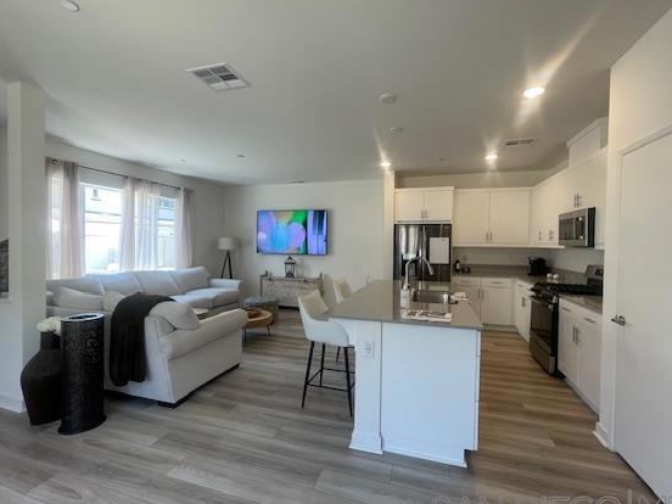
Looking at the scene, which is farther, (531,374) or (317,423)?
(531,374)

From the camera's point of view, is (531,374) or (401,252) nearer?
(531,374)

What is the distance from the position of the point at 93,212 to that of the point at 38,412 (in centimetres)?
326

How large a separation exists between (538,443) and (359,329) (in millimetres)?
1561

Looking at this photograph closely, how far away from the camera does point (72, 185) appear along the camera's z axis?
13.9 ft

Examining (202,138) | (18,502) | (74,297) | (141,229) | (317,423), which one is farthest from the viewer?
(141,229)

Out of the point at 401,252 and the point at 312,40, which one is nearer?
the point at 312,40

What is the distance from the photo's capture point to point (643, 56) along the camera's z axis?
6.29 feet

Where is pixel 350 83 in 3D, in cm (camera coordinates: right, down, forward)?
(11, -134, 243)

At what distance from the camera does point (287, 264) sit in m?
6.71

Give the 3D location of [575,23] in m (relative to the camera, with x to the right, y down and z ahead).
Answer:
(1.37, -1.31, 1.75)

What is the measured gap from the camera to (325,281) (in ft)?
21.9

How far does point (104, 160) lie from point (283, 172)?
2.77 m

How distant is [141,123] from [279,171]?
2.45m

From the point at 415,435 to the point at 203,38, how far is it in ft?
9.59

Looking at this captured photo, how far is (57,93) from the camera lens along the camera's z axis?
267 centimetres

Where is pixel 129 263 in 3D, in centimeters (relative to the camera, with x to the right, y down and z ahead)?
(-343, 18, 511)

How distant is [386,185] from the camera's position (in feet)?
17.9

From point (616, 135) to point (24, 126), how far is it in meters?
4.60

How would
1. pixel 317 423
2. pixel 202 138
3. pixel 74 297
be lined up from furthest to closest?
pixel 202 138 > pixel 74 297 > pixel 317 423

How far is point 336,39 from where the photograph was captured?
1.91 m

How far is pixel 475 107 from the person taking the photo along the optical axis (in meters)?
2.85

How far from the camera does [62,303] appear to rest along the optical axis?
3.09 meters
